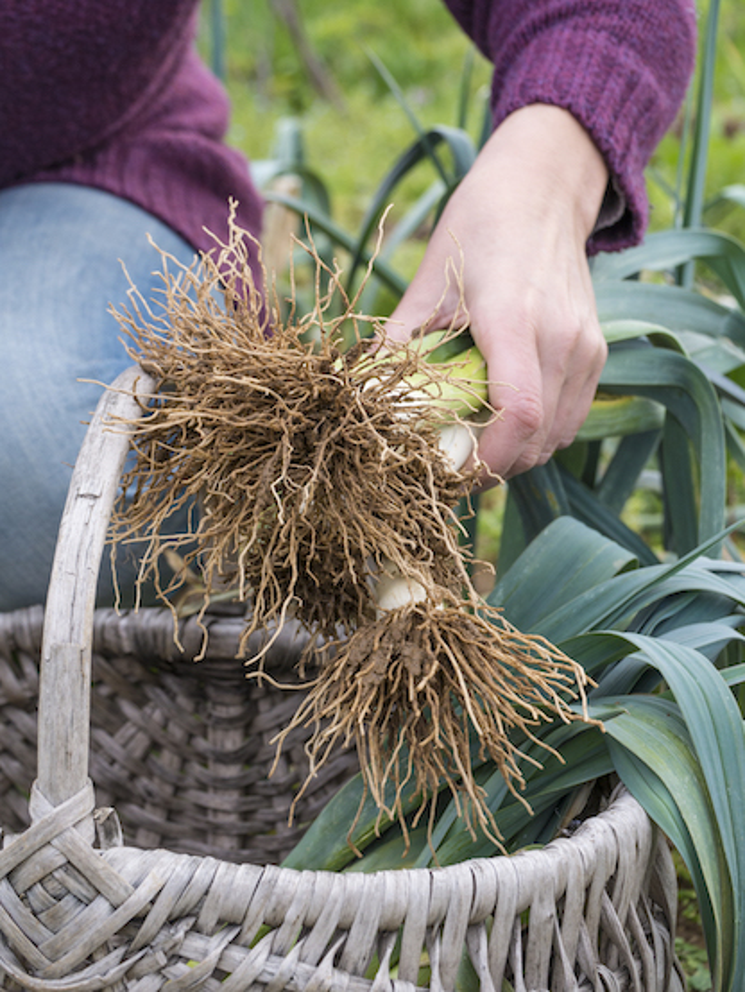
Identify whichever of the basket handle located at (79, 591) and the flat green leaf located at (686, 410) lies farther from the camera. The flat green leaf.
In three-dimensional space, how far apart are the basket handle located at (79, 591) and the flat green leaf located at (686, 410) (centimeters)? About 27.8 cm.
